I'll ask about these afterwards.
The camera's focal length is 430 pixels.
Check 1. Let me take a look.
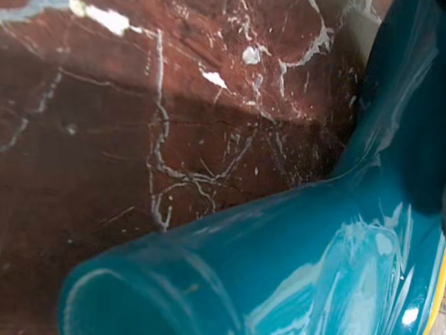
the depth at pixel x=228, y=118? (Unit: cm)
Approx. 18.6 cm.
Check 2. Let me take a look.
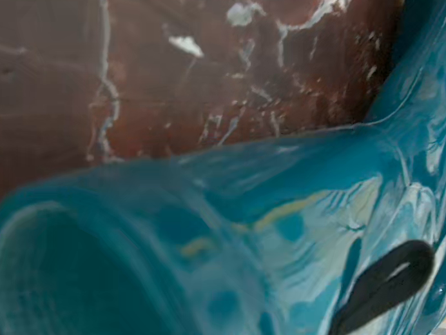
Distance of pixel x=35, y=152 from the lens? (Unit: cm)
Approx. 10.9 cm.
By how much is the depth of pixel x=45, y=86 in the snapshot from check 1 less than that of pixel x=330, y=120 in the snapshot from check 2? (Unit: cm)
9.8 cm.
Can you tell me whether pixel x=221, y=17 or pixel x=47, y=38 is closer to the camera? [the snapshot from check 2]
Pixel x=47, y=38.
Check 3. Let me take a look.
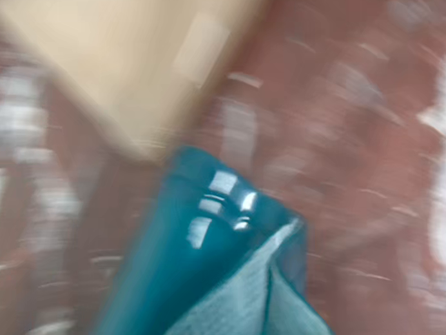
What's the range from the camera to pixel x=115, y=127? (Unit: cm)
Approx. 25.7 cm.
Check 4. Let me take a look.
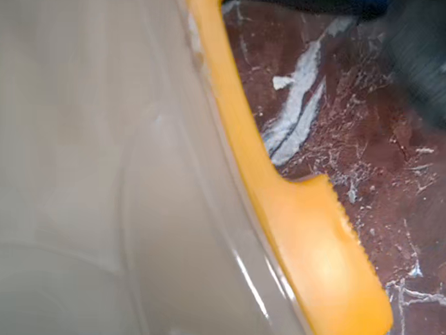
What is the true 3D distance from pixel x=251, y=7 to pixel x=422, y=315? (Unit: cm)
Approx. 16.0 cm.
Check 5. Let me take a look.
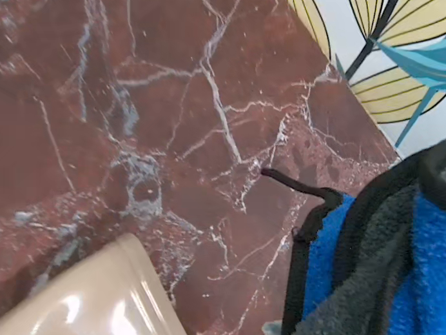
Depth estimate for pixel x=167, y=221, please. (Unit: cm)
Approx. 31.7 cm.
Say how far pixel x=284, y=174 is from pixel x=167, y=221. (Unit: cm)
Approx. 11.9 cm.
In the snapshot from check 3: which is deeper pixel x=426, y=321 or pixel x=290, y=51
Pixel x=290, y=51.
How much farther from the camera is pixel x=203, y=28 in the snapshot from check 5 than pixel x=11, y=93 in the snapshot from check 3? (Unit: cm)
6.7 cm.
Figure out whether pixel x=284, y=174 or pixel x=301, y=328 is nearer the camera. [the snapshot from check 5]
Pixel x=301, y=328.
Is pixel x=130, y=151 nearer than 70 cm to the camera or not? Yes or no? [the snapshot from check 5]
Yes.
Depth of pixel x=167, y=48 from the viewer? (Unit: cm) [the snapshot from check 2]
Approx. 13.6 cm.
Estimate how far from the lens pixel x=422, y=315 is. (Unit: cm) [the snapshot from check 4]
Approx. 20.2 cm.
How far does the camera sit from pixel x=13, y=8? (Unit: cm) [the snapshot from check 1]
Approx. 11.5 cm.
